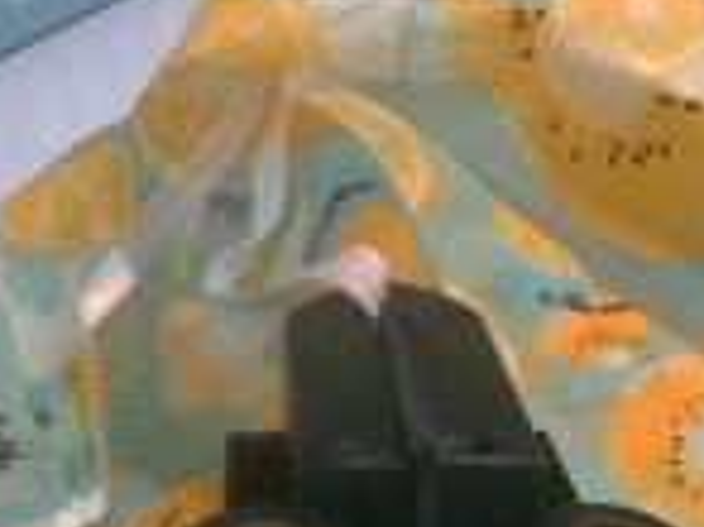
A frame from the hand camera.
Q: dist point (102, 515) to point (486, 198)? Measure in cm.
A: 12.8
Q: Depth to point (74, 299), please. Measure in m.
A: 0.229
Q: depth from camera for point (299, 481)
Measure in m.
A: 0.080
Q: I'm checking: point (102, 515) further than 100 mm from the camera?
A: Yep.
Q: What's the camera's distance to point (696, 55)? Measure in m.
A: 0.305
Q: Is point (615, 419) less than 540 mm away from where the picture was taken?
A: Yep.
